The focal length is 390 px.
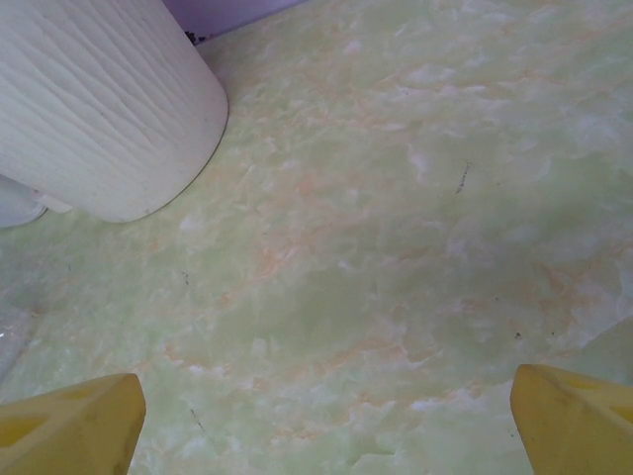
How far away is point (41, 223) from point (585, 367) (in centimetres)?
61.3

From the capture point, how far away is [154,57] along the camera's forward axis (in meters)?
0.33

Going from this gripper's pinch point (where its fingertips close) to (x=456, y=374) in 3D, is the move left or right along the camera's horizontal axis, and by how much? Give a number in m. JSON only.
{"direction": "right", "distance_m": 0.078}

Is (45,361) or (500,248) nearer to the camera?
(500,248)

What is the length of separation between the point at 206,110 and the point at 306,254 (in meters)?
0.20

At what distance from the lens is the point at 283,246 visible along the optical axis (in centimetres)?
32.1

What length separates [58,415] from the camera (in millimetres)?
71

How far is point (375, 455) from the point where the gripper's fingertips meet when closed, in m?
0.16

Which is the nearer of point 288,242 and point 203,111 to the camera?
point 288,242

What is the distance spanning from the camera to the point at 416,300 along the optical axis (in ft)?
0.83

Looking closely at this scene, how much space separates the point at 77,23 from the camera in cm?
26.6

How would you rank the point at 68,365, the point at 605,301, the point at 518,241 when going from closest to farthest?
the point at 605,301 < the point at 518,241 < the point at 68,365

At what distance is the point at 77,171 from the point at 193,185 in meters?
0.11

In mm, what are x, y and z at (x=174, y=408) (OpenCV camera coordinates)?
(-112, 131, 295)

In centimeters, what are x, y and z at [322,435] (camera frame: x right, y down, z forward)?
(0.2, 12.4, 24.0)

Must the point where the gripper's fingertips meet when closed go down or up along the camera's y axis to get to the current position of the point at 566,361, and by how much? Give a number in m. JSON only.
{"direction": "down", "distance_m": 0.030}

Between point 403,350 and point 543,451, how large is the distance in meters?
0.16

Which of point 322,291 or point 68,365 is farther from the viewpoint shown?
point 68,365

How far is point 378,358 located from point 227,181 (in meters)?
0.23

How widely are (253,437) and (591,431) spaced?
0.772ft

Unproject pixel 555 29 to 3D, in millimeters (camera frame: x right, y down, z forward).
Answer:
(187, -165, 301)

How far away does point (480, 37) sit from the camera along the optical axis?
33.2cm

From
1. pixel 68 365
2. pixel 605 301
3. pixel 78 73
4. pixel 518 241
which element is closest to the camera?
pixel 605 301

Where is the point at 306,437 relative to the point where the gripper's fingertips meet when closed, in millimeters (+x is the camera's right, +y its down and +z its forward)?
(-10, 90, 151)

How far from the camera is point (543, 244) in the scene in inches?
9.24

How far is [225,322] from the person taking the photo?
0.31m

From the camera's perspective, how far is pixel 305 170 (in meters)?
0.35
